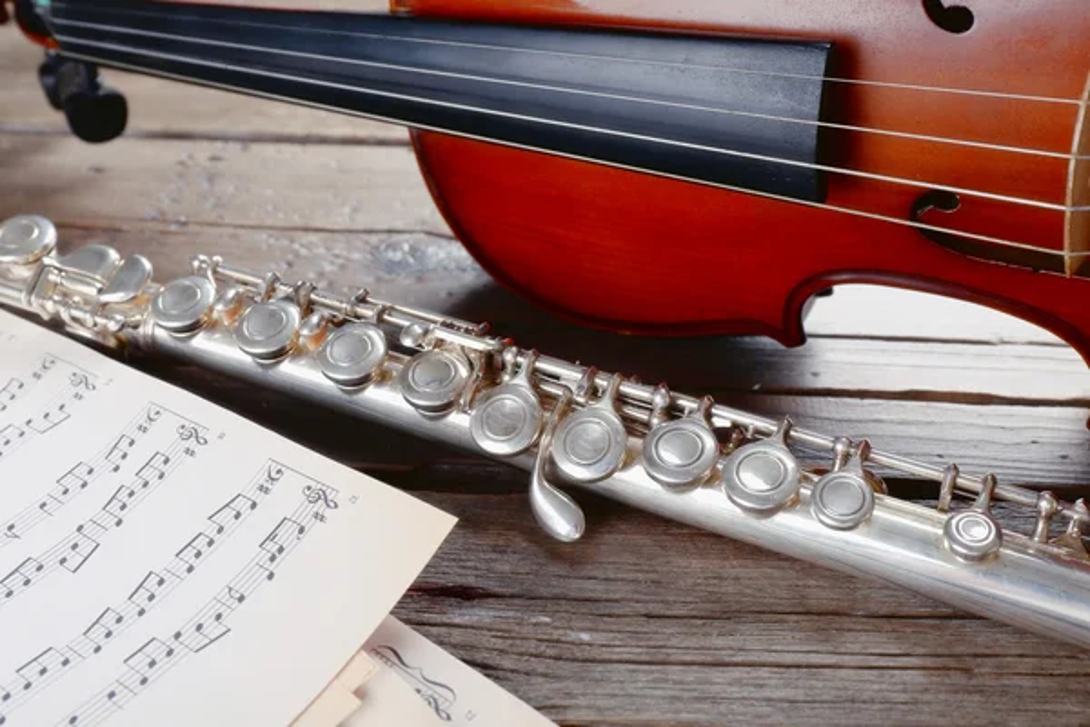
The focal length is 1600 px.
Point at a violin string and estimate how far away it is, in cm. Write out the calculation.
Position in the image: (589, 93)
Endpoints: (59, 20), (1083, 159)
Span in pixels = sqrt((1083 - 59)**2 + (159 - 20)**2) = 1033 px
True span ~ 26.8 cm
Distance from the camera = focal length * true span / span in pixels = 1600 * 26.8 / 1033 = 41.5 cm
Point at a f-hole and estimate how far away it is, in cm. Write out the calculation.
Position in the image: (971, 244)
Endpoints: (912, 206), (1060, 271)
Span in pixels = sqrt((1060 - 912)**2 + (271 - 206)**2) = 162 px
True span ~ 4.1 cm
Distance from the camera = focal length * true span / span in pixels = 1600 * 4.1 / 162 = 40.5 cm
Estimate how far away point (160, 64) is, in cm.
48.0
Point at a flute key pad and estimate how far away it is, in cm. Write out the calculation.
Position in the image: (762, 477)
Endpoints: (738, 506), (785, 428)
Span in pixels = sqrt((785 - 738)**2 + (506 - 428)**2) = 91 px
True span ~ 2.2 cm
Distance from the camera = focal length * true span / span in pixels = 1600 * 2.2 / 91 = 38.7 cm
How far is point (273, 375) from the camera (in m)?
0.426
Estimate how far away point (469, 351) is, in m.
0.417
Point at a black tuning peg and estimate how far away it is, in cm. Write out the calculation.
Position in the image: (84, 99)
Endpoints: (44, 60), (118, 135)
Span in pixels = sqrt((118 - 44)**2 + (135 - 60)**2) = 105 px
True span ~ 3.5 cm
Distance from the camera = focal length * true span / span in pixels = 1600 * 3.5 / 105 = 53.3 cm
